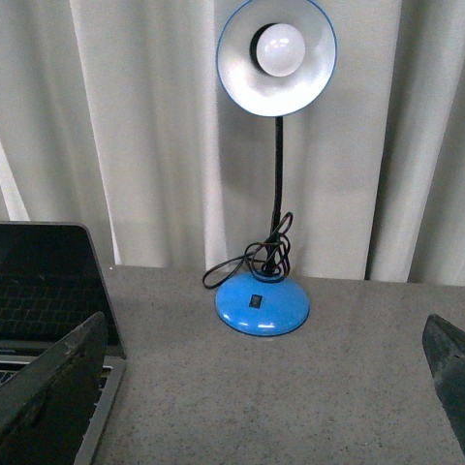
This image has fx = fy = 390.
Sideways, where's the white bulb compared to the fingertips, in centimetres?
right by 4.3

How much do I need to move up or down, in my own frame, to center the gripper on the white bulb, in centimetres?
up by 4.0

gripper pushed 20 cm where it points... still short of the white bulb? Write 1 for yes and 0 for no.
1

